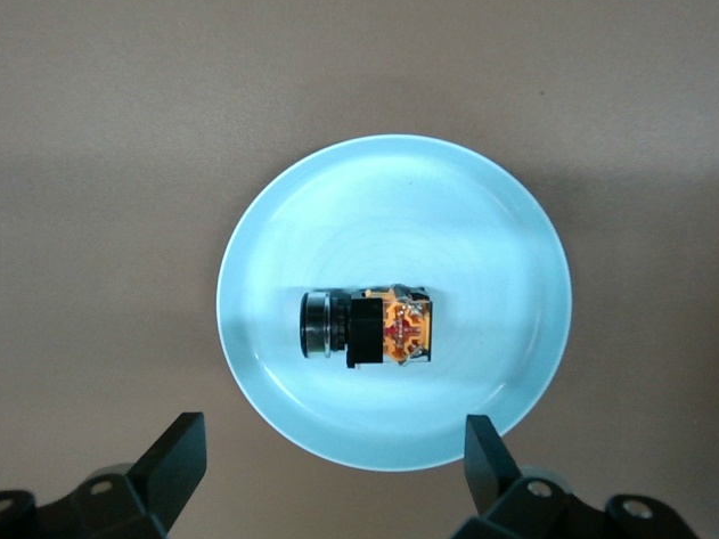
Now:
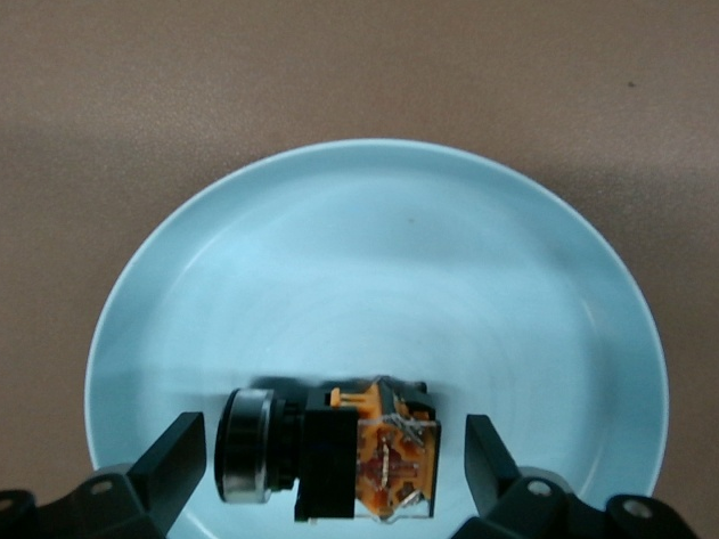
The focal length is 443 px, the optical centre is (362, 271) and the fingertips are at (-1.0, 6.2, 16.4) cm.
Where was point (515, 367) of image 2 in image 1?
[480, 274]
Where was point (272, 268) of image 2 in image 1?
[324, 218]
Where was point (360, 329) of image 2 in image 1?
[381, 253]
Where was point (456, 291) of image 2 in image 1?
[441, 227]
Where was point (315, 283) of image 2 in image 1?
[351, 226]
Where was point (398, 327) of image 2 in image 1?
[405, 252]
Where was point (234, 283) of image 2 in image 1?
[300, 228]
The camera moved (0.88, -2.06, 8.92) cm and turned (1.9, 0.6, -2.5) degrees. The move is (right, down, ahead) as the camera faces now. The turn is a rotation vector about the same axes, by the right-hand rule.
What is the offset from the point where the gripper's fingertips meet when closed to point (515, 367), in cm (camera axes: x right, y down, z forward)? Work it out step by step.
Same point in image 1: (480, 274)
Lens distortion: small
With the camera's turn undone = (480, 274) rotated by (-1.9, -0.6, 2.5) degrees = (475, 294)
Shift in y = 294 − 367 = -73 px
Pixels from centre = 294 − 271 = 23 px
Depth = (focal length × move down − pixels from centre × move ahead) / shift = (443 × (-2.06) − 23 × 8.92) / (-73) = (-912.58 − 205.16) / (-73) = -1117.74 / (-73) = 15.3 cm
Right of the camera = (x − centre x) × depth / focal length = (515 − 362) × 15.3 / 443 = 5.3 cm
Down from the camera = (y − centre y) × depth / focal length = (367 − 271) × 15.3 / 443 = 3.3 cm
Offset = (right, down, depth) − fingertips = (5.3, 3.3, 15.3) − (-1.0, 6.2, 16.4) = (6.3, -2.9, -1.1) cm
Would the fingertips close on that exact spot? no
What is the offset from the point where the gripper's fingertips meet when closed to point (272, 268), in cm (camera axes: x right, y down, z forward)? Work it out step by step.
Same point in image 1: (324, 218)
Lens distortion: small
With the camera's turn undone = (324, 218) rotated by (-1.9, -0.6, 2.5) degrees = (321, 231)
Shift in x = 321 − 272 = 49 px
Pixels from centre = 321 − 362 = -41 px
Depth = (focal length × move right − pixels from centre × move ahead) / shift = (443 × 0.88 − (-41) × 8.92) / 49 = (389.84 − (-365.72)) / 49 = 755.56 / 49 = 15.4 cm
Right of the camera = (x − centre x) × depth / focal length = (272 − 362) × 15.4 / 443 = -3.1 cm
Down from the camera = (y − centre y) × depth / focal length = (268 − 271) × 15.4 / 443 = -0.1 cm
Offset = (right, down, depth) − fingertips = (-3.1, -0.1, 15.4) − (-1.0, 6.2, 16.4) = (-2.1, -6.3, -1.0) cm
Would the fingertips close on that exact spot? no
